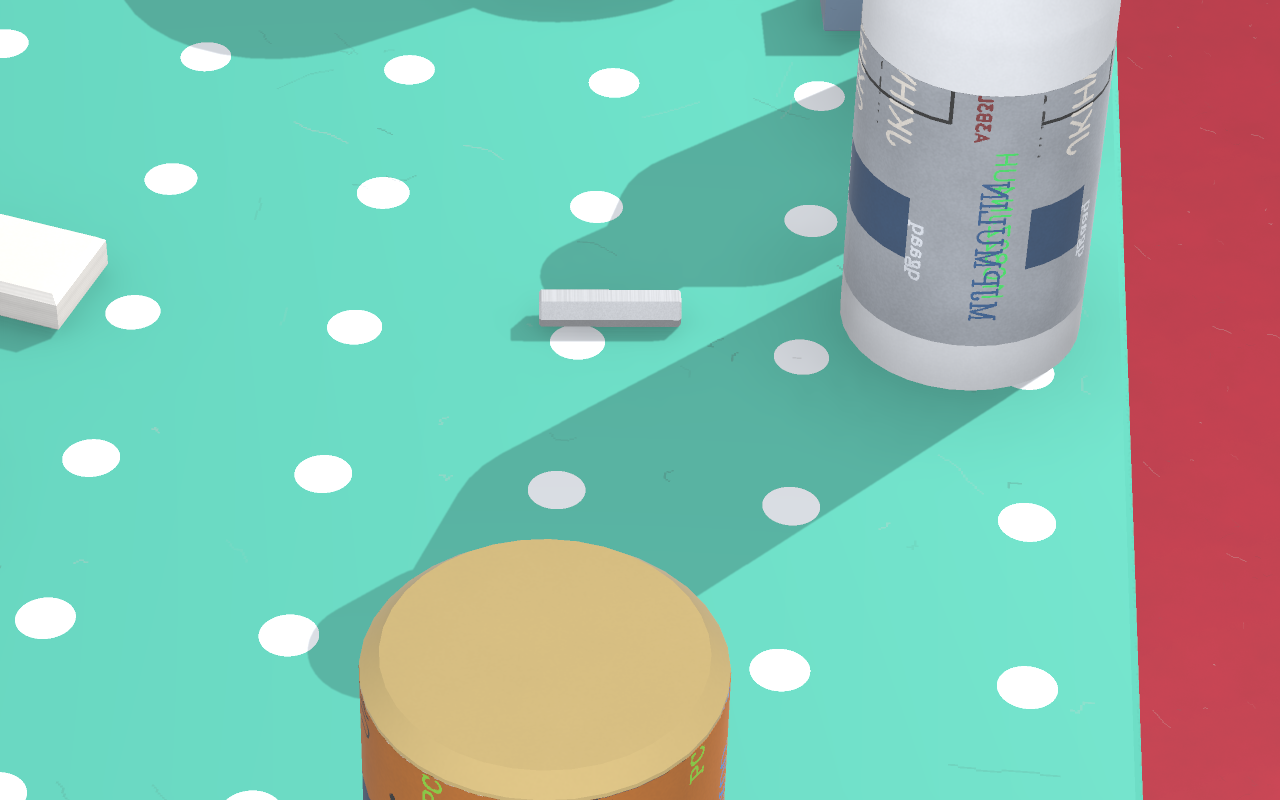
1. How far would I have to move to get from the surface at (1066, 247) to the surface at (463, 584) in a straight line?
10.3 inches
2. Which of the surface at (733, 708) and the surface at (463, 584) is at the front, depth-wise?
the surface at (463, 584)
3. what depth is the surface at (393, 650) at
29.6 inches
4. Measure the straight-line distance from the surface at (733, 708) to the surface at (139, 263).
9.0 inches
